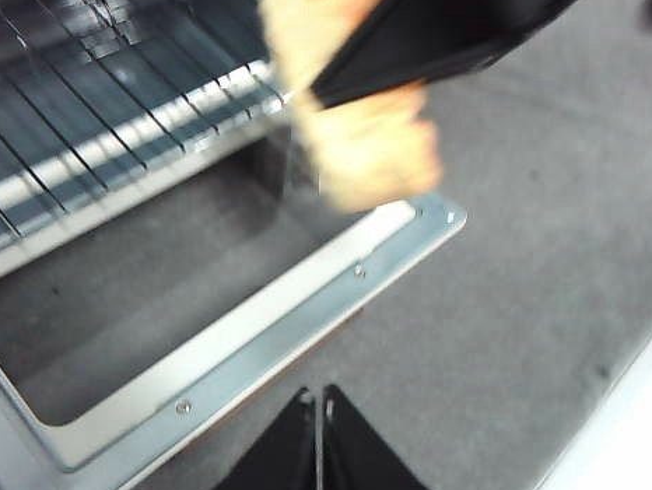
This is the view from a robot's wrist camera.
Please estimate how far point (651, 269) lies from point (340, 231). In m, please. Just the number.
0.225
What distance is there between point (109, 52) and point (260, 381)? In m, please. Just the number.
0.236
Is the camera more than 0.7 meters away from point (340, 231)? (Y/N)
N
